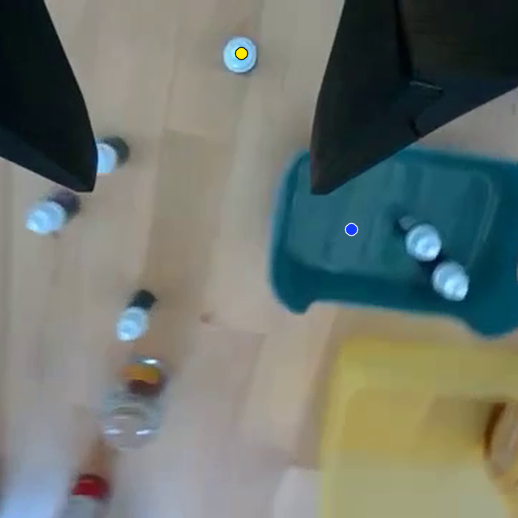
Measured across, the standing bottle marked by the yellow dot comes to 1.9 centimetres.
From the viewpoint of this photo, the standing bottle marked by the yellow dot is 24.0 centimetres away.
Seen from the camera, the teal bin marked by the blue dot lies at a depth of 31.1 centimetres.
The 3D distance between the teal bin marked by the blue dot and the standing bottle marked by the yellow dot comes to 13.4 centimetres.
